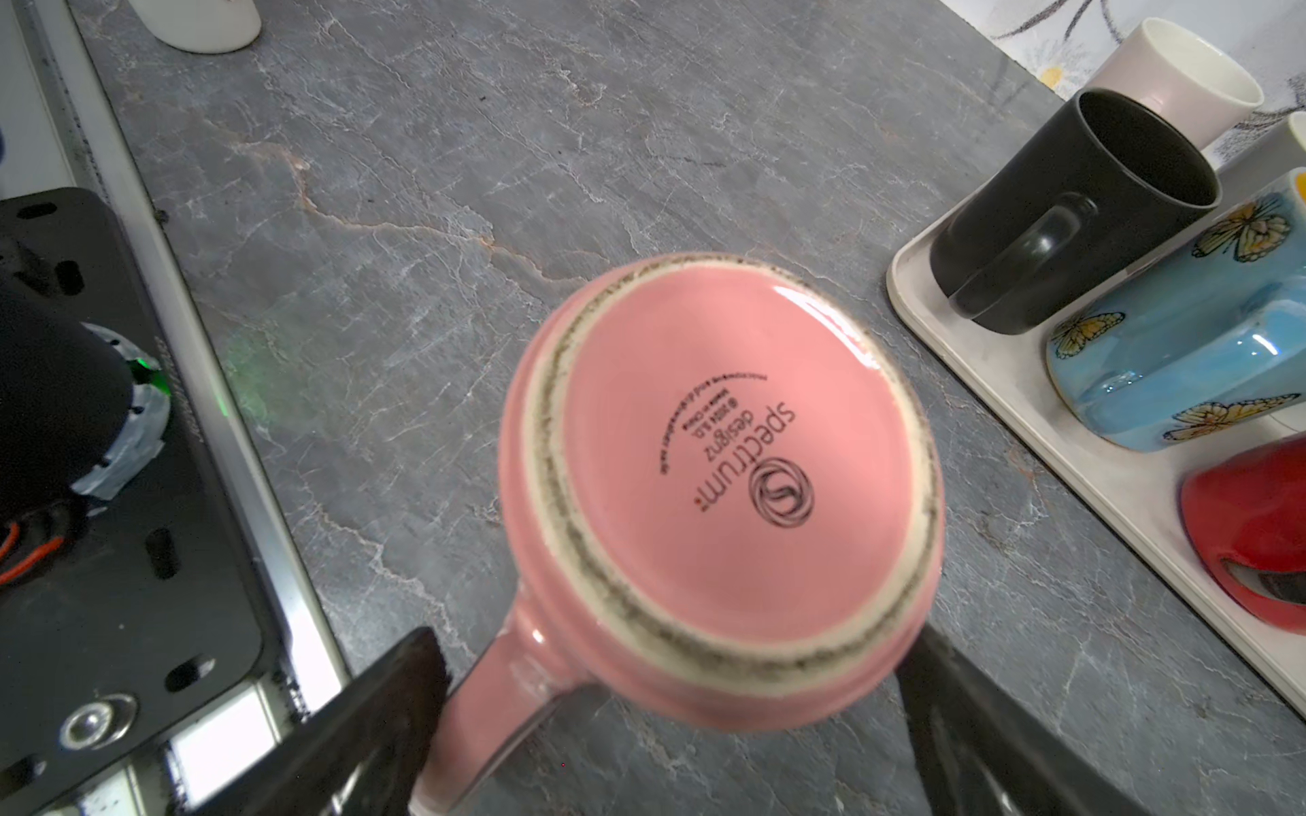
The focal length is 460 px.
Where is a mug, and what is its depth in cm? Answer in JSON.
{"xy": [723, 488], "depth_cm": 7.9}
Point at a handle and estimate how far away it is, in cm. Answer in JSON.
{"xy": [1058, 225], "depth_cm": 21.1}
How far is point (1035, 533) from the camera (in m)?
0.23
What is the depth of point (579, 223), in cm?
25.4
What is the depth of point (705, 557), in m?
0.07
